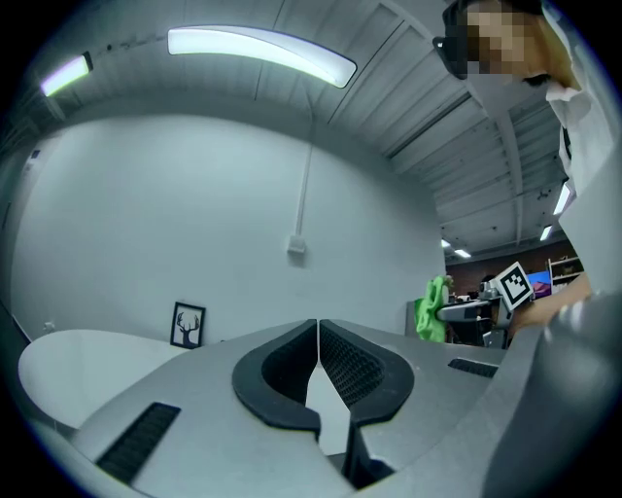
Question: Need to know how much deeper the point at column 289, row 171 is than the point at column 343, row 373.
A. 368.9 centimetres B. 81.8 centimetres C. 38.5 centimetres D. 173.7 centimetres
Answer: B

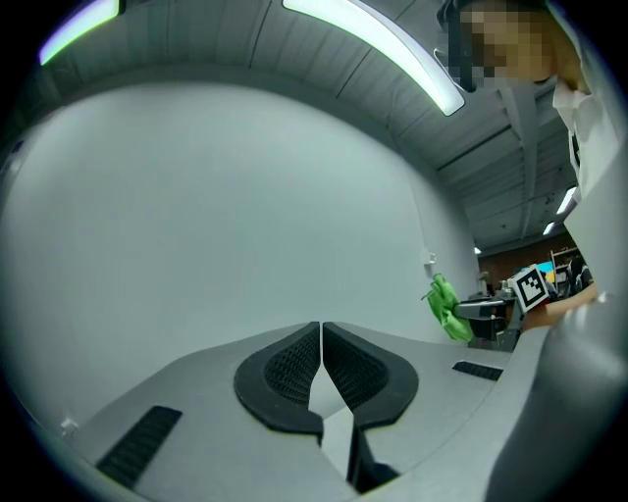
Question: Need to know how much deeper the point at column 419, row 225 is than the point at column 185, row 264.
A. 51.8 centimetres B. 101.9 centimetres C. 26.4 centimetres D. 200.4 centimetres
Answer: A

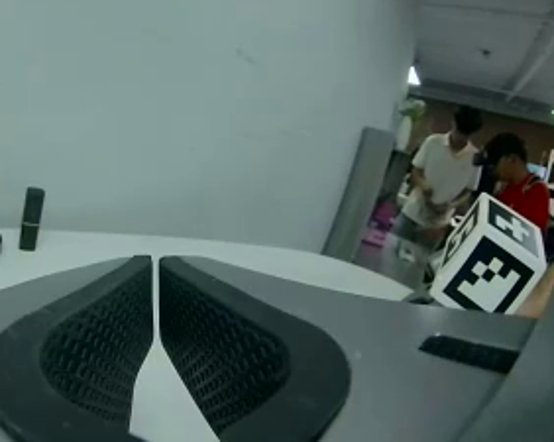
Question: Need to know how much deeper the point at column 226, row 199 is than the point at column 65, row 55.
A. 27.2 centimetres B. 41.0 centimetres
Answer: B

